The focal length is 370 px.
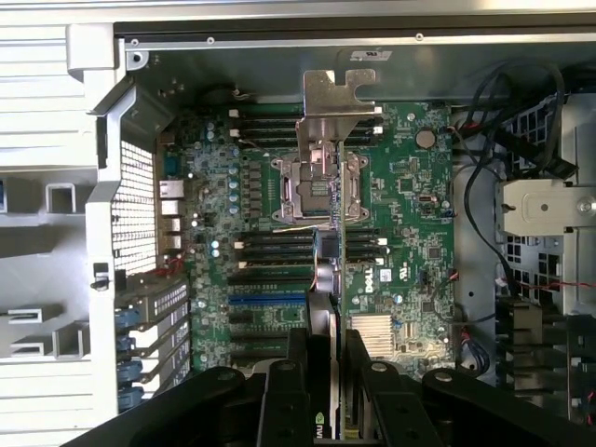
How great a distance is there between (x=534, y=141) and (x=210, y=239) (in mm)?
337

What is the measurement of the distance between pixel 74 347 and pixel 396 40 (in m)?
0.413

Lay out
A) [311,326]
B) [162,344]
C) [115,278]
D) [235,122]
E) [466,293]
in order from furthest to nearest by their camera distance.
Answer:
[466,293]
[235,122]
[162,344]
[115,278]
[311,326]

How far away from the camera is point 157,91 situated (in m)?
0.294

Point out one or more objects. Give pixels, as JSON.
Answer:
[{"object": "gpu", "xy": [326, 270]}]

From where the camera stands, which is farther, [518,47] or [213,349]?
[213,349]

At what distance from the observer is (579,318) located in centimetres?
31.0

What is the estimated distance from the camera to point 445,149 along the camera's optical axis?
15.41 inches

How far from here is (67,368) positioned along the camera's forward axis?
0.417 metres

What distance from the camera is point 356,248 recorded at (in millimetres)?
386

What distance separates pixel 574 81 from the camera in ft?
1.009

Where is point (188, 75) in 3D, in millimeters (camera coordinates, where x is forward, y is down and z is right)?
(300, -124, -90)

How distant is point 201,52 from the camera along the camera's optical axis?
0.249 meters

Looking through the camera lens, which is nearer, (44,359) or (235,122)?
(235,122)

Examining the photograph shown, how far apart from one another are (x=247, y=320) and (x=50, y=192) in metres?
0.239

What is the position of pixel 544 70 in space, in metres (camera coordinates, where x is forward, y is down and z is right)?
(0.304, -0.131, 0.205)

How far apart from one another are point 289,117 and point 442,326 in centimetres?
27.7

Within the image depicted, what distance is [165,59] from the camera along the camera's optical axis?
25.6 cm
